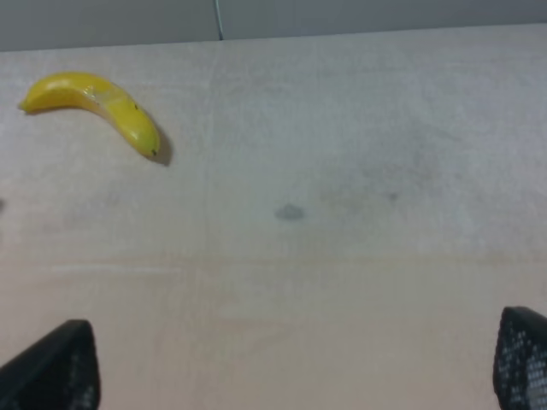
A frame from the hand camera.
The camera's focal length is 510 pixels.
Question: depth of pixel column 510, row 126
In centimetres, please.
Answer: 51.0 centimetres.

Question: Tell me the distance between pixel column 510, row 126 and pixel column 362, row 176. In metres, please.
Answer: 0.161 metres.

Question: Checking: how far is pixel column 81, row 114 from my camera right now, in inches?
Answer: 21.5 inches.

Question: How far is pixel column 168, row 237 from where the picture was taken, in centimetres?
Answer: 44.3 centimetres.

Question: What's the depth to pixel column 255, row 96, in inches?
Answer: 22.2 inches.

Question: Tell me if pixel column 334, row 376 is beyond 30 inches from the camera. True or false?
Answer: False.

